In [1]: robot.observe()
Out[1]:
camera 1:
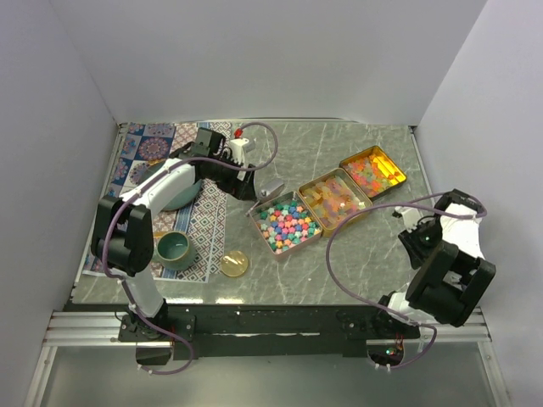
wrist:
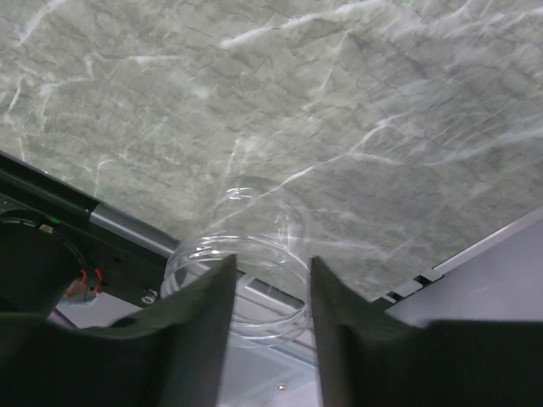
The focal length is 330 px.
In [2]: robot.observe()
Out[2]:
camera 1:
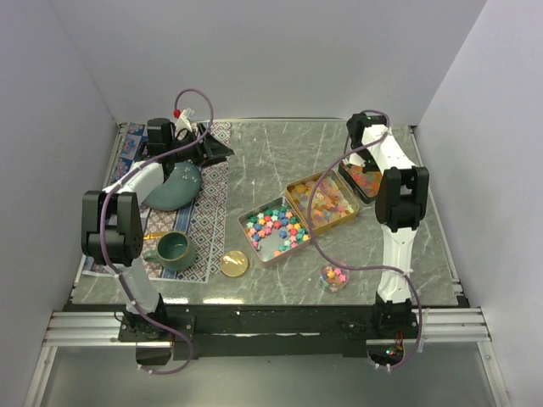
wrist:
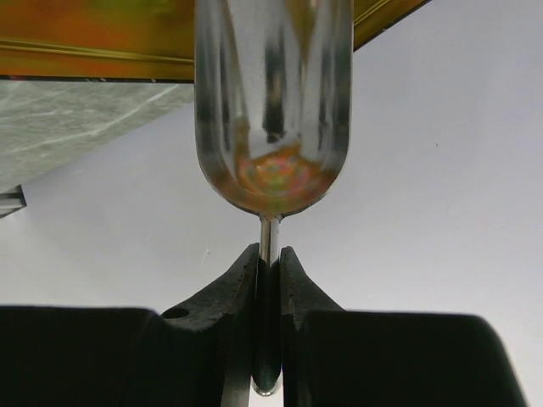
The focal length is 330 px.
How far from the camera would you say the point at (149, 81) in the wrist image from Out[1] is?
It's roughly 16.8 centimeters from the lens.
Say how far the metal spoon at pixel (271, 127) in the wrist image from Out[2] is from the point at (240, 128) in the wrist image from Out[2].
1.1 centimeters
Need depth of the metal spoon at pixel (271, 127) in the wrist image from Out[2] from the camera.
Looks like 11.9 centimeters.
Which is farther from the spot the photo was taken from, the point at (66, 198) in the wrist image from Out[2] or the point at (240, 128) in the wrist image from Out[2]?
That would be the point at (66, 198) in the wrist image from Out[2].
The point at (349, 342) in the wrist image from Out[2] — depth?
Around 3.2 centimeters.
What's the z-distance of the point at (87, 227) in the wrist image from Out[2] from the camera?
I'd estimate 41.1 centimeters.
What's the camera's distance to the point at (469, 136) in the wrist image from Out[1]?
Roughly 17.0 centimeters.
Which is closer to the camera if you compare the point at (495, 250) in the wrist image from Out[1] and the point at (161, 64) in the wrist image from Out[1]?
the point at (161, 64) in the wrist image from Out[1]
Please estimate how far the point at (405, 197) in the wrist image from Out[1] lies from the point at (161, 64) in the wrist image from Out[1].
approx 15.4 centimeters
